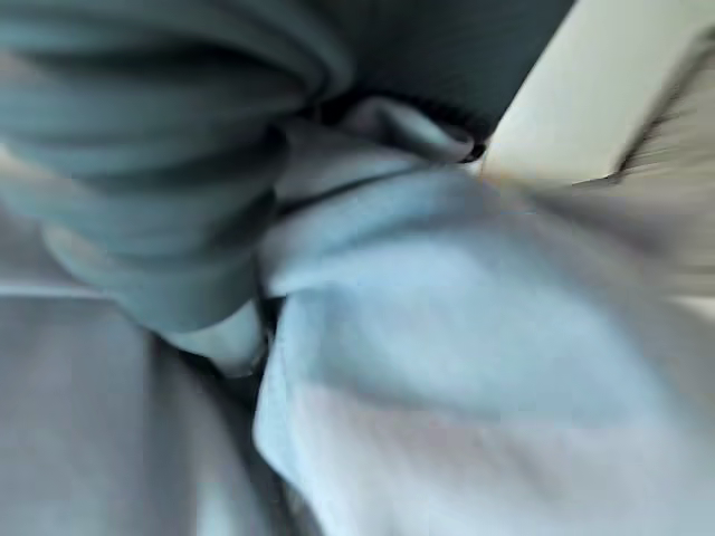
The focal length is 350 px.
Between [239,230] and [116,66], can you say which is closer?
[116,66]

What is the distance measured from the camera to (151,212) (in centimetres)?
7.2

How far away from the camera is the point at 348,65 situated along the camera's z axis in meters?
0.074

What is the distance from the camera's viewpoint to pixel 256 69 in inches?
2.57

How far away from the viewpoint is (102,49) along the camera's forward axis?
0.051m

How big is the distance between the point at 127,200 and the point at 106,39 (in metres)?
0.028

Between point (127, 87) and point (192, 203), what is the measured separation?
0.076 feet

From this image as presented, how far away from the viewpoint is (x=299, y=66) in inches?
2.70

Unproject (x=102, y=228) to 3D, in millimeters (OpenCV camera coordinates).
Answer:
(-50, -12, 75)

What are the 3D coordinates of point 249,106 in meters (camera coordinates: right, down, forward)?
(-0.017, -0.034, 0.067)

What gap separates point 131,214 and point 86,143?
16 mm

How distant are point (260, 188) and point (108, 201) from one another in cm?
3.0

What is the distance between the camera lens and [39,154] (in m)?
0.062

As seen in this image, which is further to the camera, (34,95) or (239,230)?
(239,230)

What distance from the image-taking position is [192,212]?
75mm

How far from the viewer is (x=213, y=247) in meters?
0.085

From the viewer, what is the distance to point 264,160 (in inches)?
3.15

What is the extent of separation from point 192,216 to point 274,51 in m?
0.036

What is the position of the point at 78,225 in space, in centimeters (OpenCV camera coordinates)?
(-5.5, -1.3, 7.4)
